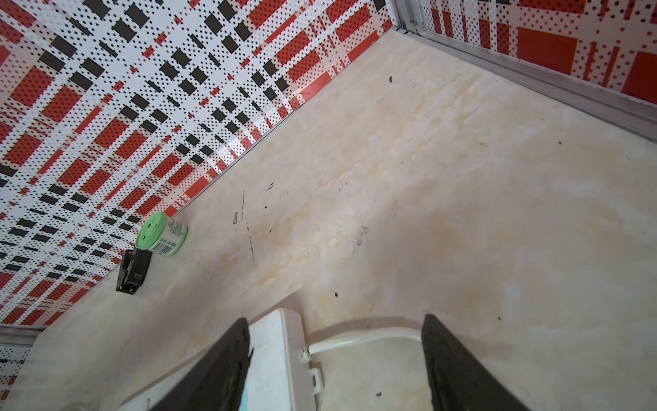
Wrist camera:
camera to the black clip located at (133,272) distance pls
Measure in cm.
43.0

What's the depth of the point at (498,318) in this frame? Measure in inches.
5.8

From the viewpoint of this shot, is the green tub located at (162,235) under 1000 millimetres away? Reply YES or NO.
YES.

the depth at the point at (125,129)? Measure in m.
0.436

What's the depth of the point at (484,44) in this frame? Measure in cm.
32.8

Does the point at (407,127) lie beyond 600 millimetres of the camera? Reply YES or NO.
NO.

